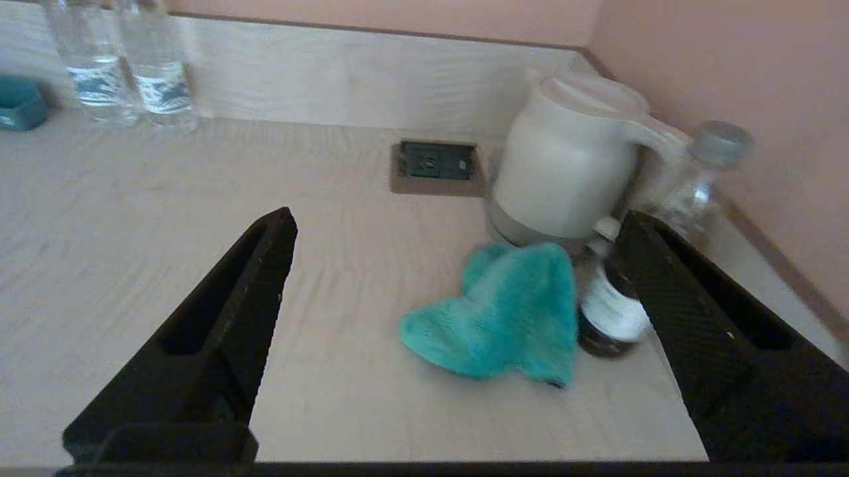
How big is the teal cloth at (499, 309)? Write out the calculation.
Real size ≈ 13.6 cm
Opposite edges: (433, 303), (575, 316)
Size in pixels = sqrt((575 - 433)^2 + (316 - 303)^2) = 143 px
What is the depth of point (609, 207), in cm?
44.7
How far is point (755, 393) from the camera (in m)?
0.071
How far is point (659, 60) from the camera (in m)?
0.465
